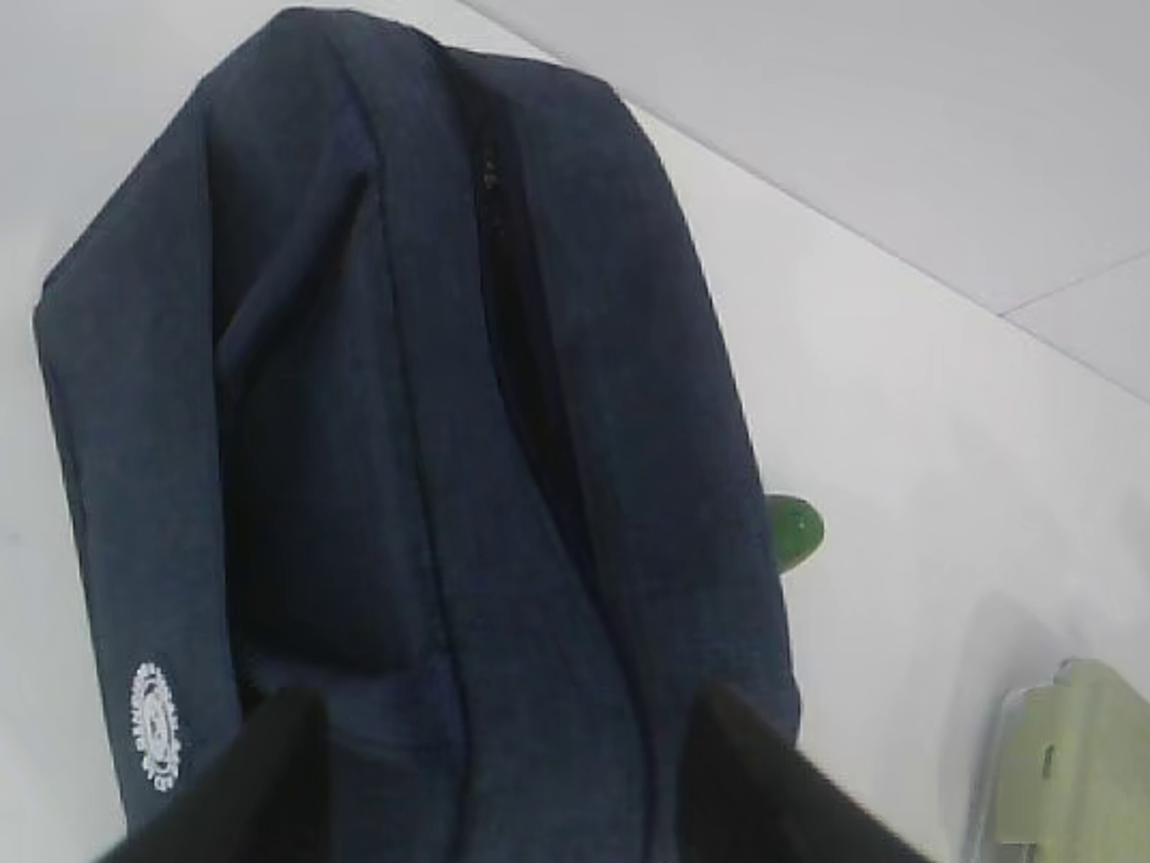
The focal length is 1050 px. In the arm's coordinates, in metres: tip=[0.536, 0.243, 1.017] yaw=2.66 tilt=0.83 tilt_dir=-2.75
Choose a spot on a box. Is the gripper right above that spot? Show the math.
Box: at (1088, 825)
Spot straight below the gripper: (64, 752)
Offset right in the image ≈ 0.392 m
Offset up in the image ≈ -0.025 m
Image right, in the arm's axes = (cos(yaw), sin(yaw)) = (cos(2.66), sin(2.66)) = (-0.886, 0.463)
Image up, in the arm's axes = (-sin(yaw), cos(yaw)) = (-0.463, -0.886)
Move = offset right × image right + offset up × image up = 0.392 × (-0.886, 0.463) + (-0.025) × (-0.463, -0.886) = (-0.336, 0.204) m
Goal = tip + move = (0.536, 0.243) + (-0.336, 0.204) = (0.200, 0.447) m
Length of the move = √((-0.336)² + 0.204²) = 0.393 m
Lined up (within 0.02 m)? 0.393 ≥ 0.02, so no
